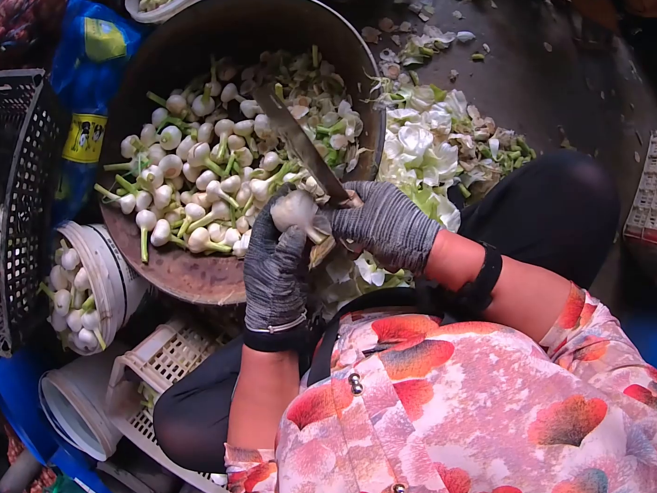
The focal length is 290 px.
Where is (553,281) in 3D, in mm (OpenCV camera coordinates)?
(226, 36, 225)

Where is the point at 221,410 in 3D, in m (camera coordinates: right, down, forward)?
(-0.151, 0.220, 0.325)

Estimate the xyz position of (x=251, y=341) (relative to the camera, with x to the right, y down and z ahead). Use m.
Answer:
(-0.084, 0.102, 0.292)

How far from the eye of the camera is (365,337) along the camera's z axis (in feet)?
0.962

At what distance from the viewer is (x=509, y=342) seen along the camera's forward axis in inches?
7.32

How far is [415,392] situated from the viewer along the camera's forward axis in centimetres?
18.3

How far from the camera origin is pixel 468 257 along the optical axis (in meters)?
0.243

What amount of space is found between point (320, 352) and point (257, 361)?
7.4 centimetres

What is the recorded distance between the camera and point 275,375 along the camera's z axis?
0.964 ft

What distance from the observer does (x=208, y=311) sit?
733 millimetres

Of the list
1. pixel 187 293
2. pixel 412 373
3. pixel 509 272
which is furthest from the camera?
pixel 187 293

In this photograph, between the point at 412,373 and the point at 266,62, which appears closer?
the point at 412,373

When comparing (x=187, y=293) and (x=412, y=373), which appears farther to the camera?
(x=187, y=293)

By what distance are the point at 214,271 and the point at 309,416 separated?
1.506 feet

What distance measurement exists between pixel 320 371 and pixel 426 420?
0.157m

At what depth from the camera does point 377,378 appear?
20.6cm

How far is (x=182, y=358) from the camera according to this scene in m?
0.591

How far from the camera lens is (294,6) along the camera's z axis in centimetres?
43.1

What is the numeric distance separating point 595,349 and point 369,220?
10.19 inches

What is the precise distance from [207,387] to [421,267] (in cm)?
32.8

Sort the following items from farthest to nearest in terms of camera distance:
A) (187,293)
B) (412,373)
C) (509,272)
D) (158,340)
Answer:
(158,340)
(187,293)
(509,272)
(412,373)

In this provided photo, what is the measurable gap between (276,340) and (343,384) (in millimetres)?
100
